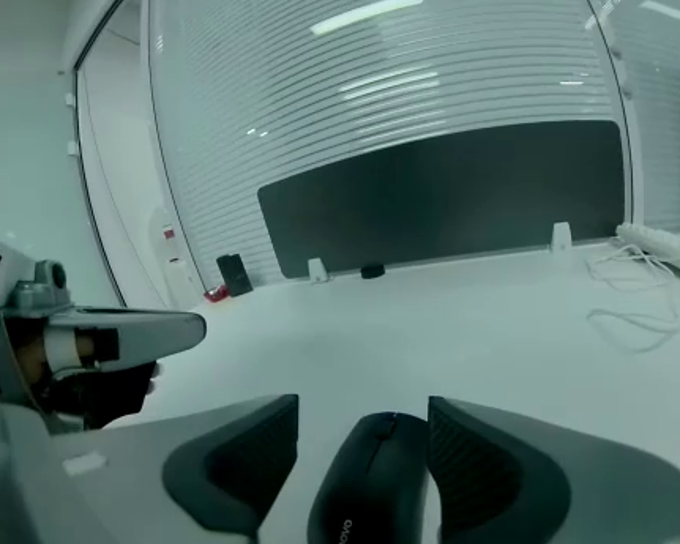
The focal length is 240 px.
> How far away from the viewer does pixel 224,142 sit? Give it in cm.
56.5 centimeters.
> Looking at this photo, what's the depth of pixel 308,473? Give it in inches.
5.5 inches.
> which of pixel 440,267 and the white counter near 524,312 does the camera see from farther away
Pixel 440,267.
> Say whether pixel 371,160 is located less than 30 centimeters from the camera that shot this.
Nope.
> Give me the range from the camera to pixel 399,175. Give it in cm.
42.9 centimeters.
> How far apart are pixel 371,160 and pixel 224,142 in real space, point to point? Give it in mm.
405 millimeters.
